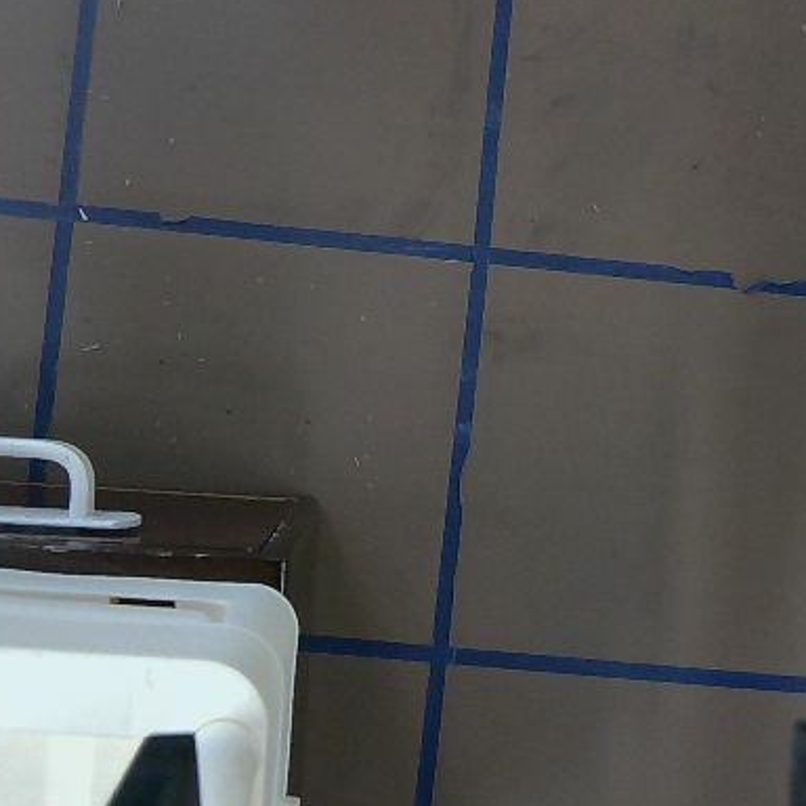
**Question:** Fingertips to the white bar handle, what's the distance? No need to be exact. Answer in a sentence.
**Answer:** The white bar handle is 290 mm away.

